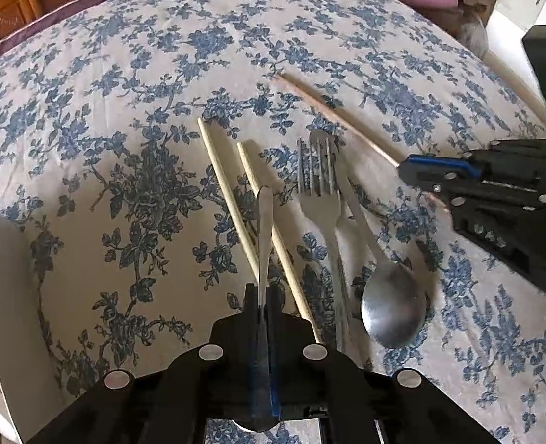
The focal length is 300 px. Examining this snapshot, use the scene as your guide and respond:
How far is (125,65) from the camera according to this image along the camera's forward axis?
25.8 cm

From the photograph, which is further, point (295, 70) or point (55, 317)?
point (295, 70)

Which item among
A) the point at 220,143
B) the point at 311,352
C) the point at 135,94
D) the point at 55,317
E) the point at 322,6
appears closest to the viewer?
the point at 311,352

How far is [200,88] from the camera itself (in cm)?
23.9

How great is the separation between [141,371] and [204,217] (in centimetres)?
10.0

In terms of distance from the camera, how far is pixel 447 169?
164mm

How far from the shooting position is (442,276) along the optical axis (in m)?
0.17

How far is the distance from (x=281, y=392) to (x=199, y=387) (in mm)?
20

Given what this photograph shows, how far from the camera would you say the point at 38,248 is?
6.55 inches

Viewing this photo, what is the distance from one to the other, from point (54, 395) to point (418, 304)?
0.717 feet

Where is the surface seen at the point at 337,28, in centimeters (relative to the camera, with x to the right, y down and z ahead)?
(8.0, -23.2, 30.4)

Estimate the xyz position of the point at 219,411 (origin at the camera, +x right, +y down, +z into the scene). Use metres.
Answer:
(-0.013, 0.047, 0.063)

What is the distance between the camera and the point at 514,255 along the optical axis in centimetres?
10.5

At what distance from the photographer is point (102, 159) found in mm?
202

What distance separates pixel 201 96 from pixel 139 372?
21.2 centimetres

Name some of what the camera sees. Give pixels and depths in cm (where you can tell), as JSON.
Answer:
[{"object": "fork", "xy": [319, 189], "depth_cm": 19.6}, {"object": "metal utensil", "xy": [265, 227]}, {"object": "spoon", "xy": [392, 305], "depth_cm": 15.4}]

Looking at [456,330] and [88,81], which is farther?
[88,81]

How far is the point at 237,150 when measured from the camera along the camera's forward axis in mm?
209
